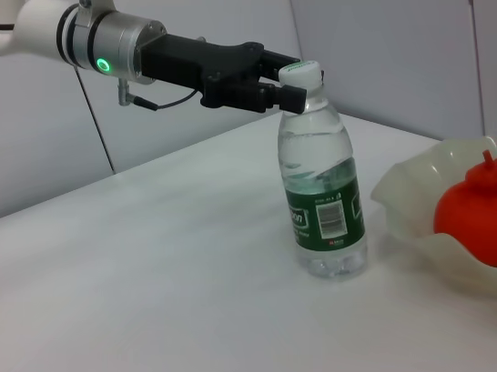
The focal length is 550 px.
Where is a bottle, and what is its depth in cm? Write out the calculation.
Position in the image: (322, 192)
Endpoints: (298, 61), (337, 274)
Size in the image = sqrt((337 - 298)^2 + (274 - 61)^2) = 217 px
Actual size: about 17.9 cm
Depth = focal length * actual size / size in the image = 550 * 17.9 / 217 = 45.4 cm
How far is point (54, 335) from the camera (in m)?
0.51
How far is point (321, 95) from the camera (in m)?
0.42
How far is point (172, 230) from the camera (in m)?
0.64
